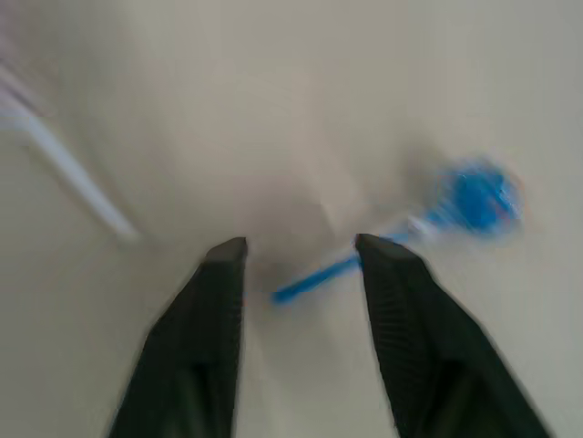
Depth of the surface at (386, 264) from the viewer (centimeters)? Return JSON. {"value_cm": 7.7}
Identify the one closer to the camera: the surface at (323, 162) or the surface at (383, 370). Return JSON. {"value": "surface at (383, 370)"}
What distance is there between the surface at (145, 234) and the surface at (323, 162) (centimeters)? Return JSON. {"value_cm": 6.3}
Can you tell if the surface at (198, 186) is more than 5.6 cm away from the camera? Return JSON. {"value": true}
For the surface at (349, 176) and the surface at (145, 234), how much farther from the camera is the first (centimeters)? Return JSON. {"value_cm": 2.4}
